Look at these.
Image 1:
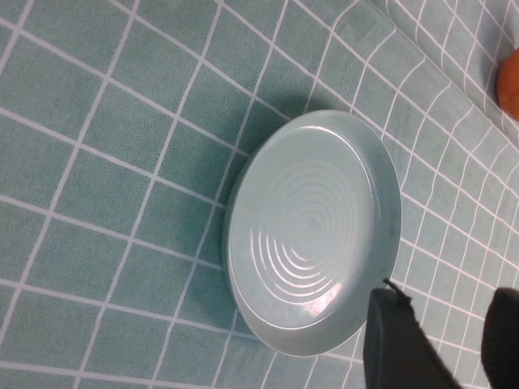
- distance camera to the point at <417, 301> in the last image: 492 mm
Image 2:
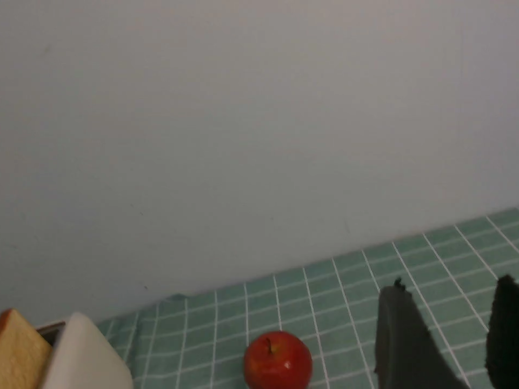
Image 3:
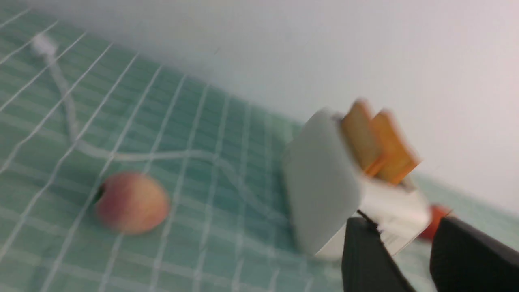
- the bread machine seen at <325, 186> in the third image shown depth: 485 mm
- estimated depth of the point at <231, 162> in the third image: 579 mm
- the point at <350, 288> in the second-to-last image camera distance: 635 mm
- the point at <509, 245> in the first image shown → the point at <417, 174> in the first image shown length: 252 mm
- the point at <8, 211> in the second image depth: 628 mm
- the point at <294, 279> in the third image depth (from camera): 472 mm
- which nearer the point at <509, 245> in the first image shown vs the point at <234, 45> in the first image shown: the point at <234, 45> in the first image shown
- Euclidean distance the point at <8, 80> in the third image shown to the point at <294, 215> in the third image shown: 414 mm
